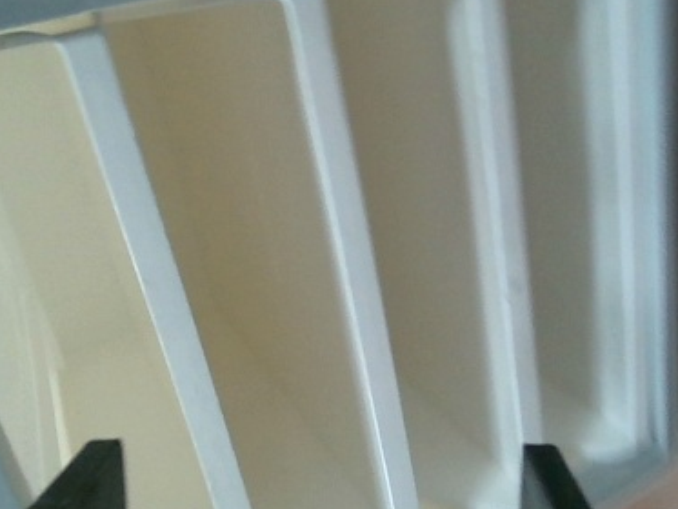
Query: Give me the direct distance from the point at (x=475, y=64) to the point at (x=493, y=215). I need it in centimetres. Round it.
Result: Looks like 6 centimetres.
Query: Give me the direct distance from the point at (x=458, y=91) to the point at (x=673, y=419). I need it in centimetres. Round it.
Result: Looks like 21 centimetres.
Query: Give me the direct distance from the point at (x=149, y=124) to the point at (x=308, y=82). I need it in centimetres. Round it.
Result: Looks like 6 centimetres.
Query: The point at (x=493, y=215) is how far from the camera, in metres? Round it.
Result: I'd say 0.28 metres.
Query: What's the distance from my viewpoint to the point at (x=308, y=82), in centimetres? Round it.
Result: Roughly 22 centimetres from the viewpoint.
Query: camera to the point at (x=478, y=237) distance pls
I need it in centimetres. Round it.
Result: About 29 centimetres.
